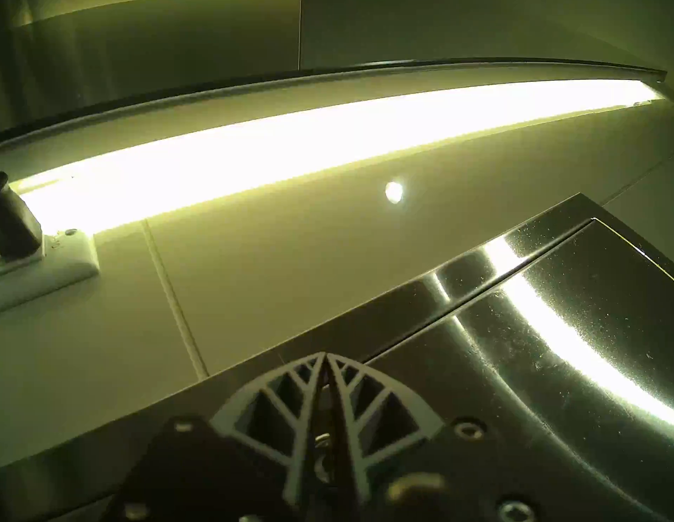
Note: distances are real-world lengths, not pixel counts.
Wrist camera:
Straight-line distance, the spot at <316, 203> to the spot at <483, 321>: 13 cm.
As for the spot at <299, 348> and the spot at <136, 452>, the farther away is the spot at <299, 348>.
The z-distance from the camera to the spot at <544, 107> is 41 cm.
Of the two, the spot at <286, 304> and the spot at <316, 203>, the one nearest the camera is the spot at <286, 304>.
